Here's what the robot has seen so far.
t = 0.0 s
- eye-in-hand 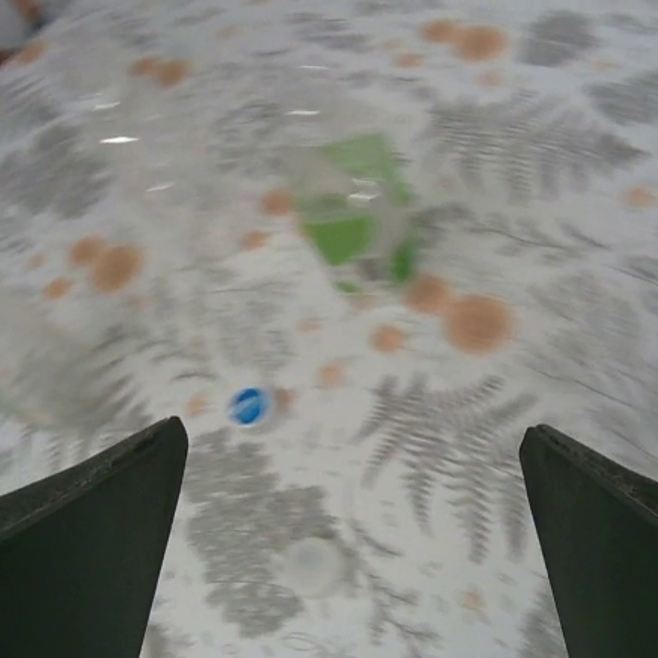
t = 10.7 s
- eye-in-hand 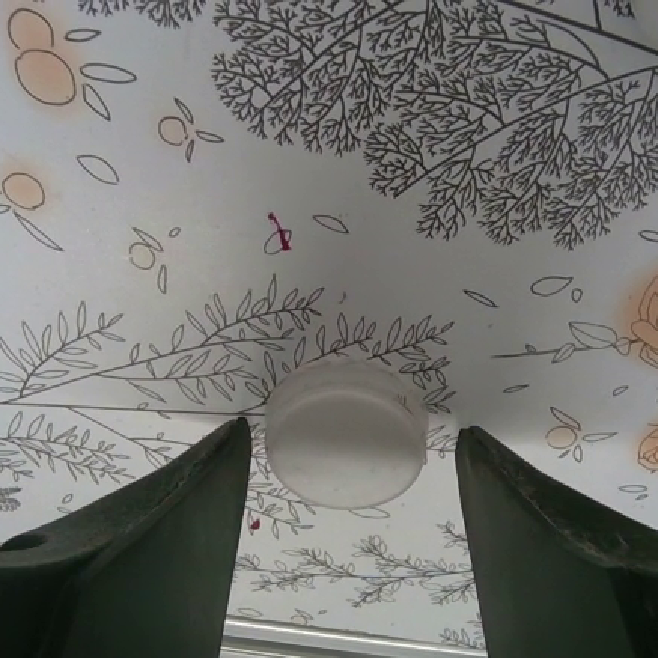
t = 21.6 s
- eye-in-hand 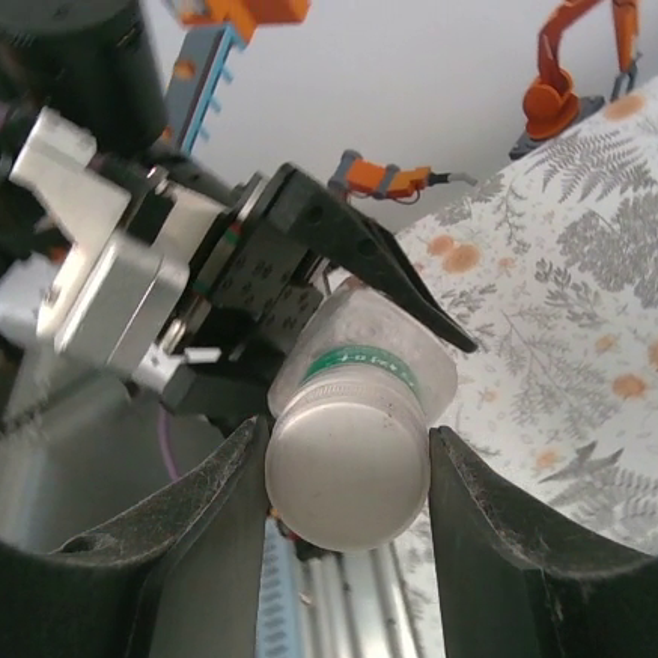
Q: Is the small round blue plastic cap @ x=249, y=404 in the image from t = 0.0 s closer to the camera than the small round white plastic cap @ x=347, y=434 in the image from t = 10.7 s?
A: No.
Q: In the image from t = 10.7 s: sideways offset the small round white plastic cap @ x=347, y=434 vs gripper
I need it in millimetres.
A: 1 mm left.
